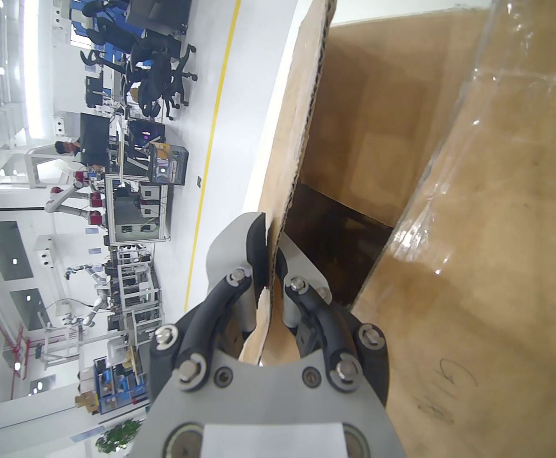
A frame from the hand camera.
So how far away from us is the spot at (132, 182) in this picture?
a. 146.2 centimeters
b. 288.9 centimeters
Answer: b.
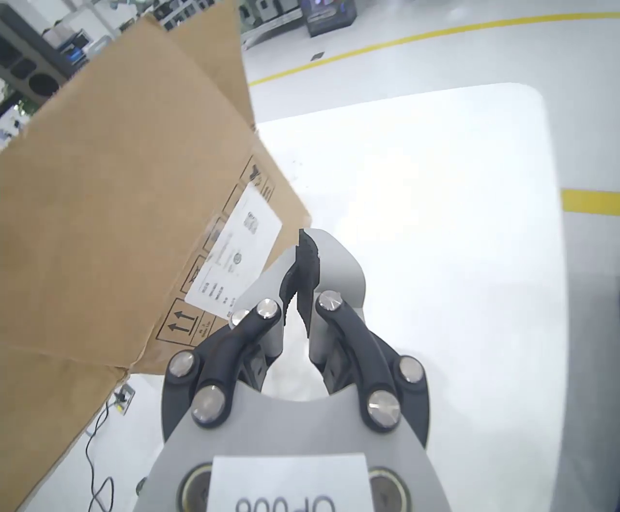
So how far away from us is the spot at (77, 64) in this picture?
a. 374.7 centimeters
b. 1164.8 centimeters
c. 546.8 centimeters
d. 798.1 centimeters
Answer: a.
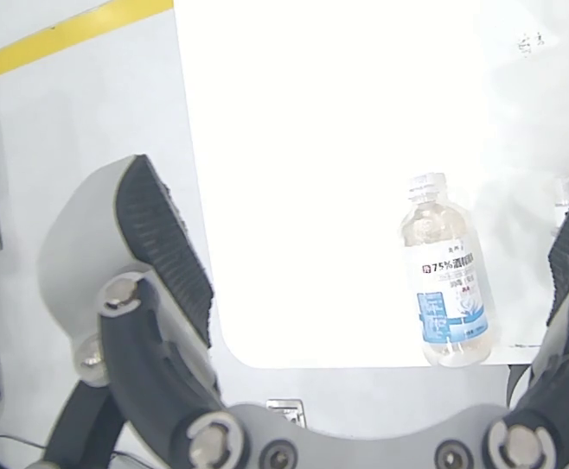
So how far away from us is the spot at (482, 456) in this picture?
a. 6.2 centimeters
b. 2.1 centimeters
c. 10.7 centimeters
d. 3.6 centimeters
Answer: a.
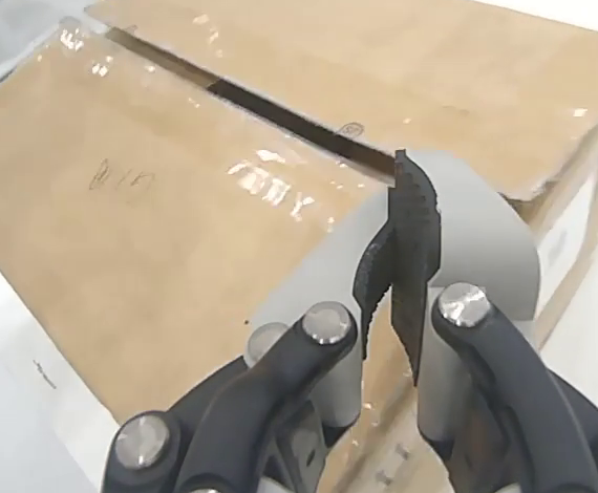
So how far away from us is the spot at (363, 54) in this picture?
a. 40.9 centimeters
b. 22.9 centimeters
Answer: b.
